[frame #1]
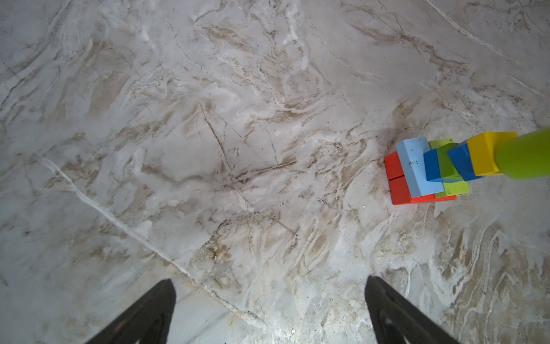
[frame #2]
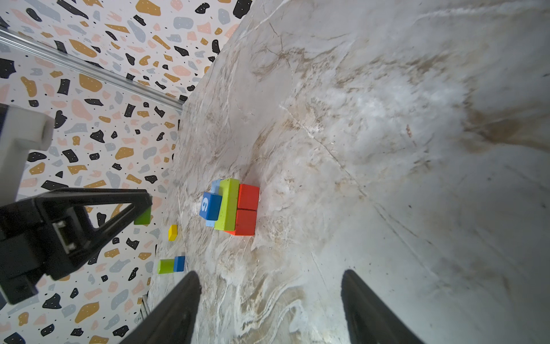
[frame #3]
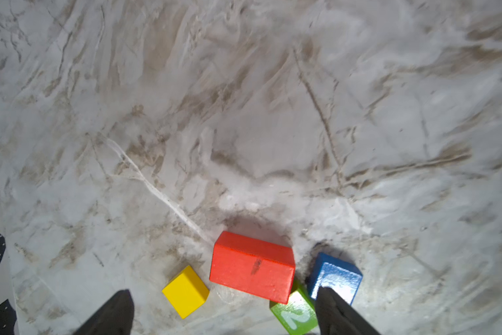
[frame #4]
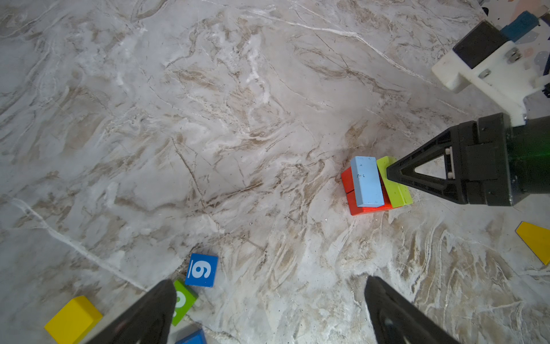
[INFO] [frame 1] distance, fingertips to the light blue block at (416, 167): 208 millimetres
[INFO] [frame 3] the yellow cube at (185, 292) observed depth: 195 millimetres
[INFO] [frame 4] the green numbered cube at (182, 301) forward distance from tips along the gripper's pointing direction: 69 millimetres
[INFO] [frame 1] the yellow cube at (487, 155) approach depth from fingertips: 83 millimetres
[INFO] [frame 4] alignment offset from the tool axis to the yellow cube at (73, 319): left: 191 millimetres; down: 107 millimetres
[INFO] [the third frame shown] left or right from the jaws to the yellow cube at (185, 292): left
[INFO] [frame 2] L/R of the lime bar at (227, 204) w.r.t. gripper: left
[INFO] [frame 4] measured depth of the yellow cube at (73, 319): 187 millimetres
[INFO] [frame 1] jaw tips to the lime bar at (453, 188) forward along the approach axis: 121 millimetres
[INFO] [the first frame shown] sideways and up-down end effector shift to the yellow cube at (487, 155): right: 174 millimetres; up: 36 millimetres
